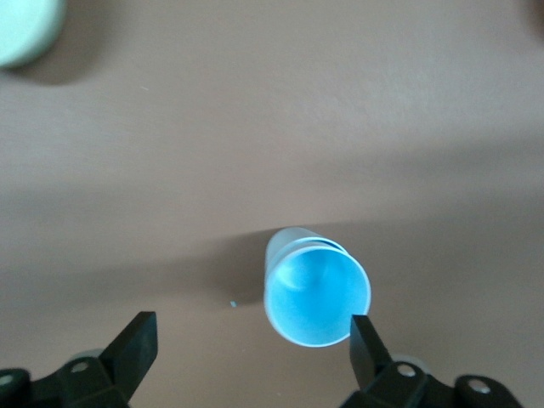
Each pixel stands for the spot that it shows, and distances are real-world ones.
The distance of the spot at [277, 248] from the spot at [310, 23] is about 21.7 centimetres.
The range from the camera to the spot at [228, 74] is 31.2 centimetres.
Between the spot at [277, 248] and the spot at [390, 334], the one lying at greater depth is the spot at [390, 334].
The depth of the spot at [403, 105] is 34.1 centimetres.
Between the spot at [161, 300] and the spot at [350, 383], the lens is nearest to the spot at [161, 300].
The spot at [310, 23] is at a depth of 31.4 centimetres.
